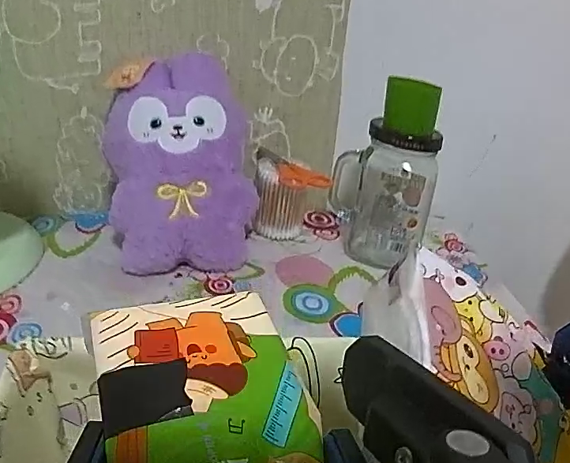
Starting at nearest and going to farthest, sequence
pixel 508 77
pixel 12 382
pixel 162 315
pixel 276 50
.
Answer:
pixel 162 315 → pixel 12 382 → pixel 276 50 → pixel 508 77

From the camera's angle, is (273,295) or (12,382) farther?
(273,295)

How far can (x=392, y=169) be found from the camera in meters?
0.446

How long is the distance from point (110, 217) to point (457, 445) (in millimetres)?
411

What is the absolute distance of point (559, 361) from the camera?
0.435 feet

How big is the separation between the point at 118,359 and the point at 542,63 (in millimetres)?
661

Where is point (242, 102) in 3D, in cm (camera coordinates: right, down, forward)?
(-4.3, -14.4, 52.4)

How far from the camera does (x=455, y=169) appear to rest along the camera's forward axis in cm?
61.9

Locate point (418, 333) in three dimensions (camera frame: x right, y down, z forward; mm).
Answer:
(31, 22, 106)

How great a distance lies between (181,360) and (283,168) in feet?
1.247

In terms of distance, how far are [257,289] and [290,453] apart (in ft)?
1.090

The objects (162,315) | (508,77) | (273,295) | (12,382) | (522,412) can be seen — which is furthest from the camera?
(508,77)

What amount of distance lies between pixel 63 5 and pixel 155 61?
0.387ft

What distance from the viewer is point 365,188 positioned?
18.27 inches

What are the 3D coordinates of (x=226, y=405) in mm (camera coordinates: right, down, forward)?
(-13, 40, 107)

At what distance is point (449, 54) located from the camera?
54.4cm

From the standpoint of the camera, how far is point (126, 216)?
418 millimetres

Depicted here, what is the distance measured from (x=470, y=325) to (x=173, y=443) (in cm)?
7.5

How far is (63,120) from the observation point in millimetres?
484

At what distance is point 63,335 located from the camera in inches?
13.60

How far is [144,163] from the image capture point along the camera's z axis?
1.369 feet

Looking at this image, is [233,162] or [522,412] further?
[233,162]

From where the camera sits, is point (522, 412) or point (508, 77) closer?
point (522, 412)
